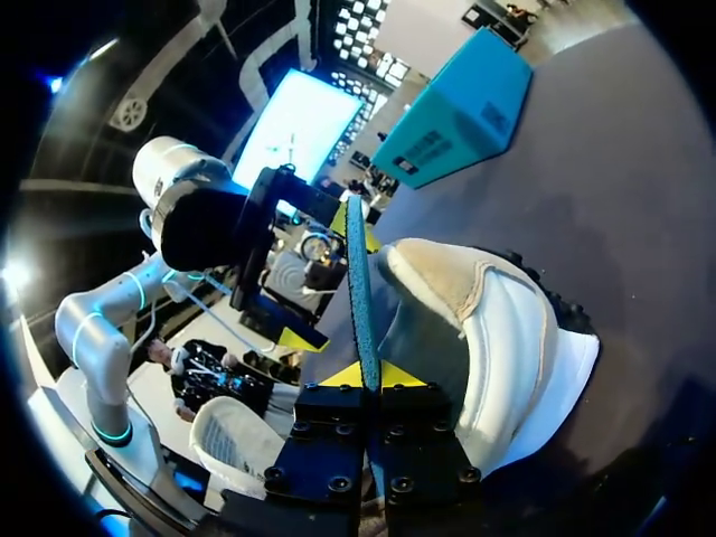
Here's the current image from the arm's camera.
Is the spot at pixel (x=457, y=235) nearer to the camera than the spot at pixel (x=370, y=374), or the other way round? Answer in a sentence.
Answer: The closer one is the spot at pixel (x=370, y=374).
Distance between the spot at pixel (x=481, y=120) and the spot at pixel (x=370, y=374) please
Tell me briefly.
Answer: Approximately 337 millimetres.
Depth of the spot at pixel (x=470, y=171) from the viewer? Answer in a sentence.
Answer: The spot at pixel (x=470, y=171) sits about 346 millimetres away.
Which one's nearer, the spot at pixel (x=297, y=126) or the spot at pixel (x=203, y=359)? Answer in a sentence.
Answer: The spot at pixel (x=203, y=359) is nearer the lens.
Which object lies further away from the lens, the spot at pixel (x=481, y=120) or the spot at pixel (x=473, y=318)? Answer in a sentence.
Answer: It would be the spot at pixel (x=481, y=120).
